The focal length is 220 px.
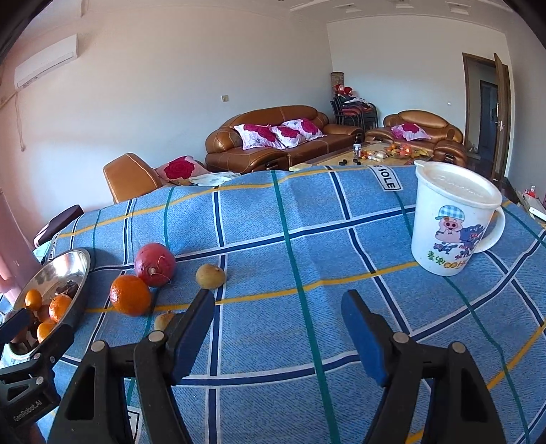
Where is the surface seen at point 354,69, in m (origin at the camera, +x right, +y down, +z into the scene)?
(1.519, -2.939, 3.197)

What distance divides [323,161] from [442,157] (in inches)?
72.90

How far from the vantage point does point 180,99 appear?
6.767ft

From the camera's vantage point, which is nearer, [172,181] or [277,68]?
[172,181]

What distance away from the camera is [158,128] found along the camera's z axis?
2.011 meters

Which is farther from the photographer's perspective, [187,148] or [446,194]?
[187,148]

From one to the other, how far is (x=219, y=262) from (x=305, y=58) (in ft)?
13.382

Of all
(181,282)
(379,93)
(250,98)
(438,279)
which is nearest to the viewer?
(438,279)

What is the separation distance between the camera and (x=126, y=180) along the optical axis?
3.382ft

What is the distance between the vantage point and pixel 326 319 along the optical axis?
0.161 m

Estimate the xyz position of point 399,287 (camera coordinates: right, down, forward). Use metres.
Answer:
(0.120, 0.060, 0.174)

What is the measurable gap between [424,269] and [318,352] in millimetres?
147

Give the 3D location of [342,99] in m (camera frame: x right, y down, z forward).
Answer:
(1.188, -2.156, 3.234)

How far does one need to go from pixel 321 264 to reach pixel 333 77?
4576 mm

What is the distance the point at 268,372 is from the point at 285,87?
3.573 m

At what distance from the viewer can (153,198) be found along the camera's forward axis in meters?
0.291

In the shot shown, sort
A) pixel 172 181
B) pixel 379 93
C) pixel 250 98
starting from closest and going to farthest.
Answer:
pixel 172 181, pixel 250 98, pixel 379 93

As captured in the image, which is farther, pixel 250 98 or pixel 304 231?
pixel 250 98

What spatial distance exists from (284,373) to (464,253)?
0.194m

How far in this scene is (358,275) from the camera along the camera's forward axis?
0.198 meters

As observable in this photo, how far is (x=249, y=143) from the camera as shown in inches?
86.21

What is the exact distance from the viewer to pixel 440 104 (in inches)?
92.11

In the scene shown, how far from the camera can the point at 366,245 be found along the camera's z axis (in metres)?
0.235
